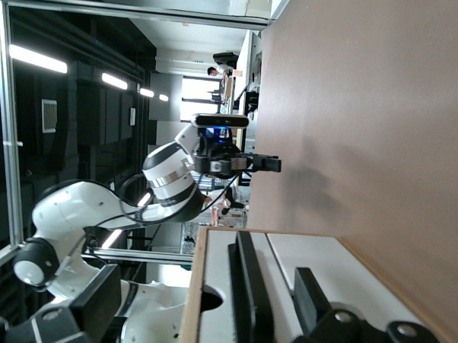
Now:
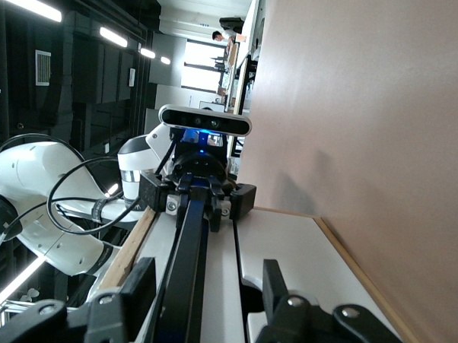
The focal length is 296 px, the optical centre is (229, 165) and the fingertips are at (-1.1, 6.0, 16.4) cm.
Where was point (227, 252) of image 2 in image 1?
[270, 264]
